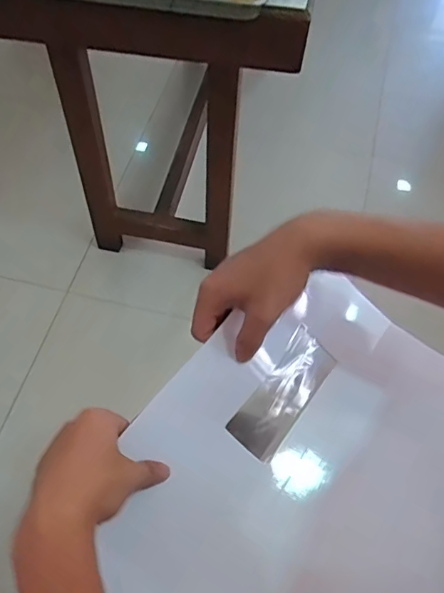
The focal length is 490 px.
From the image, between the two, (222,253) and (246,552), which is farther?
(222,253)

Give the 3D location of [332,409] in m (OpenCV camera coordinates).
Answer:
(0.103, 0.110, 0.466)

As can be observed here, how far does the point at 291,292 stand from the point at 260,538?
21.2cm

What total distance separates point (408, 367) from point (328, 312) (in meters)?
0.09

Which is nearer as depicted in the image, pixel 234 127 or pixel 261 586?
pixel 261 586

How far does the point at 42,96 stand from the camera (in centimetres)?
218.9

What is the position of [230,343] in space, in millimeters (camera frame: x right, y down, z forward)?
(6, 42, 413)

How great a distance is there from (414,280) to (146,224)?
1121 millimetres

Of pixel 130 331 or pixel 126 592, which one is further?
pixel 130 331

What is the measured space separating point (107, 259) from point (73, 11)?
783mm

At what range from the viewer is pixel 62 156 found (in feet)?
7.70

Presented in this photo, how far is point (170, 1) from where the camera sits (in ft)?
2.54

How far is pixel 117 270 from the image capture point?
155.5 centimetres

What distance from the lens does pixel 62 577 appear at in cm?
24.1

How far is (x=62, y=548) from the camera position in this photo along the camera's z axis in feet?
0.83

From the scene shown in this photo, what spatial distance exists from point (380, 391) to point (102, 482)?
28.0 cm

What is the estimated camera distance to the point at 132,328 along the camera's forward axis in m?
1.30

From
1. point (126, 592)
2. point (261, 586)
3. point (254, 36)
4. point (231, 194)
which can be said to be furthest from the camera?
point (231, 194)

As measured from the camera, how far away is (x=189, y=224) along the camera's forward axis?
1.41m

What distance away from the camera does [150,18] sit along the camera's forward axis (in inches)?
32.67

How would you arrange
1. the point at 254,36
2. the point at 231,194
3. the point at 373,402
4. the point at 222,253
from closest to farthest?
the point at 373,402, the point at 254,36, the point at 231,194, the point at 222,253

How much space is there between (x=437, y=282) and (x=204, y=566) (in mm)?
285

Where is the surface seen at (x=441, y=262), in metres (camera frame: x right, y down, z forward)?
(0.150, -0.020, 0.360)
